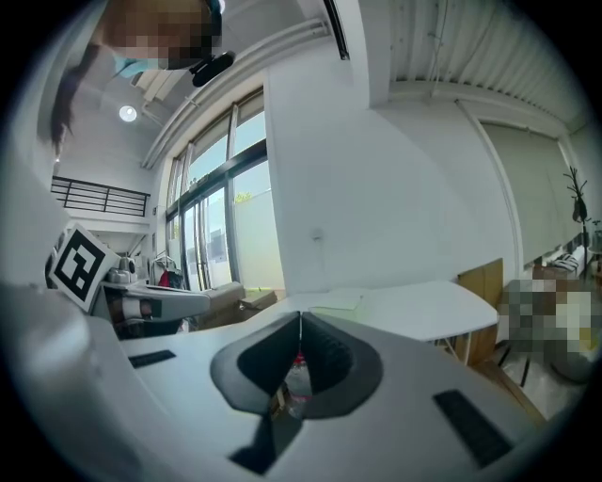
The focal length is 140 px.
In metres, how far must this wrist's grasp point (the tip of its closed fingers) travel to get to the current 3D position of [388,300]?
0.789

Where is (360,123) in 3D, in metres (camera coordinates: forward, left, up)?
(1.084, -0.562, 1.153)

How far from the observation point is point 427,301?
519 mm

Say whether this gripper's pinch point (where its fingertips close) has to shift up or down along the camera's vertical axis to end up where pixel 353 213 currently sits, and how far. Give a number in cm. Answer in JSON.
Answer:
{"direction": "up", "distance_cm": 28.5}

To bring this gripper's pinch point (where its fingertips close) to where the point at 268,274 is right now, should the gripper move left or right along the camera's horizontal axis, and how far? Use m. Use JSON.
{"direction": "left", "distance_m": 0.422}

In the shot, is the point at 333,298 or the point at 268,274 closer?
the point at 333,298

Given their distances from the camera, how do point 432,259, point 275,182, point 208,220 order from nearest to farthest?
point 432,259 < point 275,182 < point 208,220

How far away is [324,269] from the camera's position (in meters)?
1.143

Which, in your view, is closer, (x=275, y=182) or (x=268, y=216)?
(x=275, y=182)

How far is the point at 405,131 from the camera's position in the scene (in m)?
0.933

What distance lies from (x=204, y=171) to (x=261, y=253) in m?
2.392

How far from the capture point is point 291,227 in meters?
1.269

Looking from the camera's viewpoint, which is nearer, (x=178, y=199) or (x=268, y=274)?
(x=268, y=274)

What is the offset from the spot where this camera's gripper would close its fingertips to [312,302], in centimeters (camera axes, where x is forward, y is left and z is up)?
(80.5, -7.3, -35.7)

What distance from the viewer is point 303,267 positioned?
120.8 cm

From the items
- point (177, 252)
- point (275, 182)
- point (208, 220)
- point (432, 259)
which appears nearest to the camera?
point (432, 259)

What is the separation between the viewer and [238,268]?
187.2 cm

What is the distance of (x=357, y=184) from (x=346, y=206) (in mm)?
218

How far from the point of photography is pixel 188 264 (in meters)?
2.290

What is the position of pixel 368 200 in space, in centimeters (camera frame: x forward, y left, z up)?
(104.9, -52.2, 33.7)

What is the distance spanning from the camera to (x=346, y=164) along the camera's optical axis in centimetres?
112.0

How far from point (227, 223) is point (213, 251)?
570 mm

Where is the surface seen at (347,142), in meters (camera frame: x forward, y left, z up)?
(1.123, -0.414, 0.924)

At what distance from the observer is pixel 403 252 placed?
0.936 meters

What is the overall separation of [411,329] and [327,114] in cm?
187.7

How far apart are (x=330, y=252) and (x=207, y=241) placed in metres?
2.114

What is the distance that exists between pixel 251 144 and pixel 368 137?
188.0 centimetres
